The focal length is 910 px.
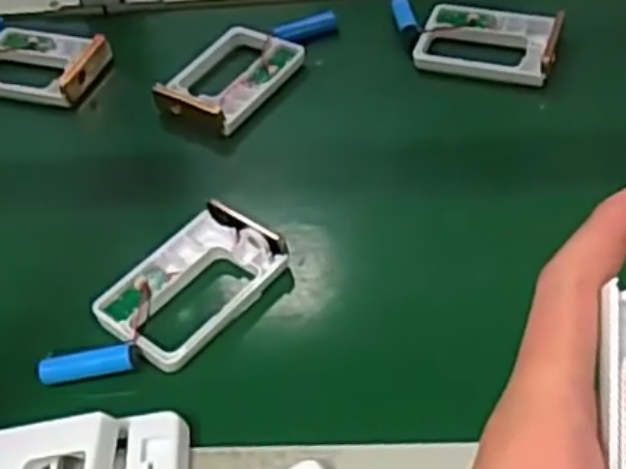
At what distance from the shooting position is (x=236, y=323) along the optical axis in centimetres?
52.2

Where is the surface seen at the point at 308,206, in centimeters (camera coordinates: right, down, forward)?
(-0.3, -1.9, 61.9)

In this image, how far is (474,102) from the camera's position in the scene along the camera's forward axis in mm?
640

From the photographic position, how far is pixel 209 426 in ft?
1.660

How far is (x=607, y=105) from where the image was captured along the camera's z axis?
2.079 feet

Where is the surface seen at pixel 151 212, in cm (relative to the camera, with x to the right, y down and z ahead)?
(-11.4, -1.6, 64.9)

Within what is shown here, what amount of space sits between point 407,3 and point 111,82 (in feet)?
0.783

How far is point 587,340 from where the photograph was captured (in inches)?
8.69

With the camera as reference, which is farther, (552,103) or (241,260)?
(552,103)

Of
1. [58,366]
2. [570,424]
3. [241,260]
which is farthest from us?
[241,260]

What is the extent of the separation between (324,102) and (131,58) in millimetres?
185

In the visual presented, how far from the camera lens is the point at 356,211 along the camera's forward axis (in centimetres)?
62.4

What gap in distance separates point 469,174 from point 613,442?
0.433 metres

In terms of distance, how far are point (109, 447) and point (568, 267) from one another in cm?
27.3

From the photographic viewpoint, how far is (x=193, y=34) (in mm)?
748

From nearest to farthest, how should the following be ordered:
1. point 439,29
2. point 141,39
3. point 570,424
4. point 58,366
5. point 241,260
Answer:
point 570,424 → point 58,366 → point 241,260 → point 439,29 → point 141,39

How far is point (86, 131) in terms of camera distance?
692 millimetres

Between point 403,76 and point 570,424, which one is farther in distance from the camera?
point 403,76

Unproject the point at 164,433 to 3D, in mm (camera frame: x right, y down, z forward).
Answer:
(-71, 96, 447)

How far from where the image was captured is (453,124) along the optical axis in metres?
0.638

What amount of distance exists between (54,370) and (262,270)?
12.4 cm

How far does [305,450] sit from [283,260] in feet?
0.401

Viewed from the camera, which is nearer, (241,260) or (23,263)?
(241,260)
